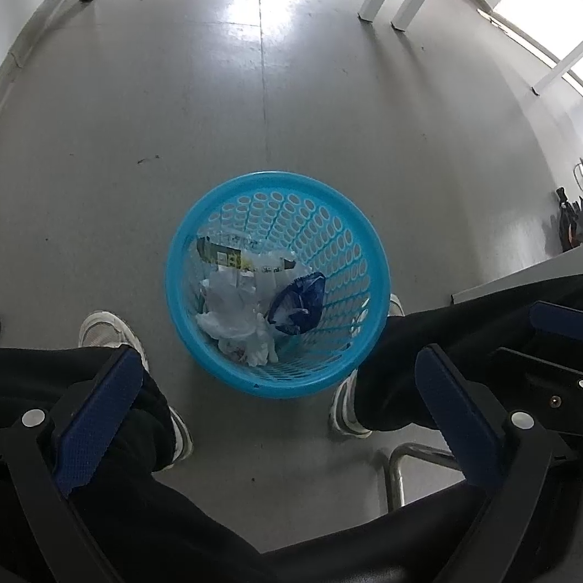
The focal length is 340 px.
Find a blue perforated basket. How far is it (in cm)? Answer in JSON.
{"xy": [274, 211], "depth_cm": 47.1}
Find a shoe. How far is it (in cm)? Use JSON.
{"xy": [342, 417], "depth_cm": 54.4}
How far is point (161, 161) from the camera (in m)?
0.647
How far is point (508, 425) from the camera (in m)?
0.062
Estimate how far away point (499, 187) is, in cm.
90.0
